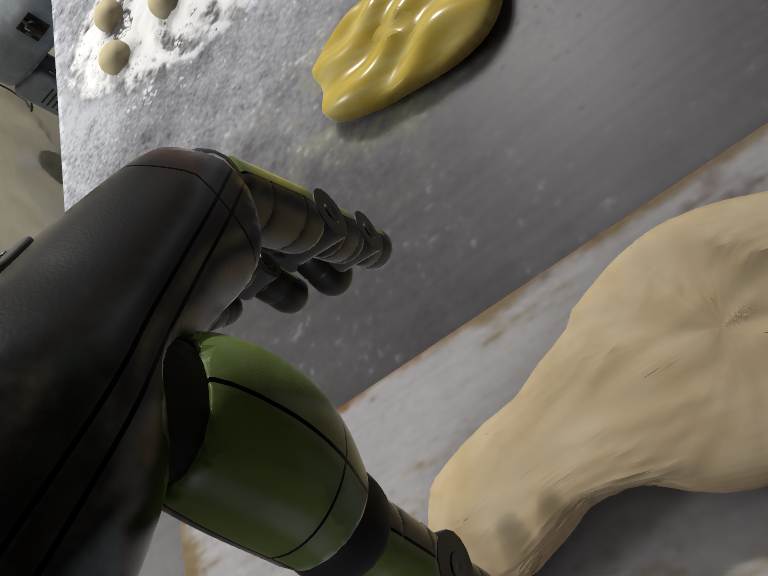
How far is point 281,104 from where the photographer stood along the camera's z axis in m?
0.491

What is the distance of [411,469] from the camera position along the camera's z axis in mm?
308

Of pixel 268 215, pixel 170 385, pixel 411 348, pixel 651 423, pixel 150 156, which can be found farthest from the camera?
pixel 411 348

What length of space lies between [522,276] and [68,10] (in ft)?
2.488

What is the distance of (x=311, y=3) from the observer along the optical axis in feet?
1.667

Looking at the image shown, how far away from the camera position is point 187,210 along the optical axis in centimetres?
11.5

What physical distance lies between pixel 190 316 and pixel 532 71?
305 millimetres

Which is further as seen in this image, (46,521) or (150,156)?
(150,156)

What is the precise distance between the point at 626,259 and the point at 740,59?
0.117m

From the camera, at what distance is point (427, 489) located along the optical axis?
300 mm

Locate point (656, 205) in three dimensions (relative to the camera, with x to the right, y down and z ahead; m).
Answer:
(0.114, -0.034, 0.277)

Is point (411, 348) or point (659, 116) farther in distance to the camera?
point (411, 348)

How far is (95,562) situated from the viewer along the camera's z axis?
74mm

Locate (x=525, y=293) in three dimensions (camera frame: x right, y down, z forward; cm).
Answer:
(6.4, 0.2, 30.1)

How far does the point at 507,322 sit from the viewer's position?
30.2cm

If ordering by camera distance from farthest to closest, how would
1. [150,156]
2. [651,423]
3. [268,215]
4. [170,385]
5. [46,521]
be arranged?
[651,423] > [268,215] > [150,156] > [170,385] > [46,521]

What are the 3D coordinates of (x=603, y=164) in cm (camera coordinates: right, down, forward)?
(10.5, -5.9, 31.7)

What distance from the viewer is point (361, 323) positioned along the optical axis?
1.241ft

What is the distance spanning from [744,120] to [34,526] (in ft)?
0.994

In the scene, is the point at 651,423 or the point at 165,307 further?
the point at 651,423

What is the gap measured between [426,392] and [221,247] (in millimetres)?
212

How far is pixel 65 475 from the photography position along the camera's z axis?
7.3cm

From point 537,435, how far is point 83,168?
22.57 inches
